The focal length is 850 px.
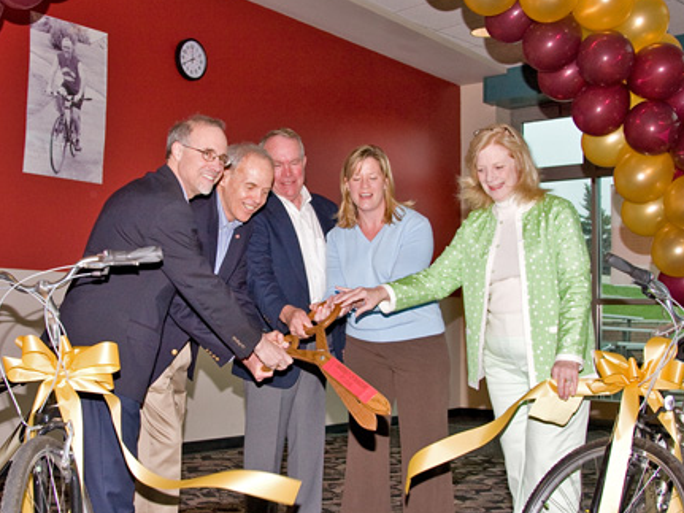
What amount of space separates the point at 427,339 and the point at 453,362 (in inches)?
220

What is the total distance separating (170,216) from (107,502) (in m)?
0.86

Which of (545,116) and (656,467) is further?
(545,116)

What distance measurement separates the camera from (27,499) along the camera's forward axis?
196 cm

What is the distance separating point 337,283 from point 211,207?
780 mm

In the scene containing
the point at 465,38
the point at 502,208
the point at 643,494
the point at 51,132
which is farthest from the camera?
the point at 465,38

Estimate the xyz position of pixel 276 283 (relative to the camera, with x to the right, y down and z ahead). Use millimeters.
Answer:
(-264, 108, 3403)

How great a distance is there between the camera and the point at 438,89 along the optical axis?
30.3 feet

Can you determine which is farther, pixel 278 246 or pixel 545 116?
pixel 545 116

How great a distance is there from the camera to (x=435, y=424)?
3404 millimetres

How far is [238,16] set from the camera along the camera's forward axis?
21.9ft

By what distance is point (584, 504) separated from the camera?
2.57 m

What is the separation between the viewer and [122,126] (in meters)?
5.72

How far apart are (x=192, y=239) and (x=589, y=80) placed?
2.36 m

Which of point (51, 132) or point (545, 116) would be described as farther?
point (545, 116)

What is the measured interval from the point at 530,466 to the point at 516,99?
6.99m

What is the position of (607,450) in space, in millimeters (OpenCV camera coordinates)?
(733, 541, 2470)

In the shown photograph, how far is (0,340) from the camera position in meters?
4.91

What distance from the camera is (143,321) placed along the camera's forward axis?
8.24 ft

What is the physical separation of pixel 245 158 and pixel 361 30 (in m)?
4.97

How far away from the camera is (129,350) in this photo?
2.48 metres

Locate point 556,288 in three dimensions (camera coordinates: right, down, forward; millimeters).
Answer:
(694, 104, 2879)

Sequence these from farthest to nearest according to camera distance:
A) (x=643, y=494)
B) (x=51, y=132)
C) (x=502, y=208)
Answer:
(x=51, y=132) > (x=502, y=208) > (x=643, y=494)
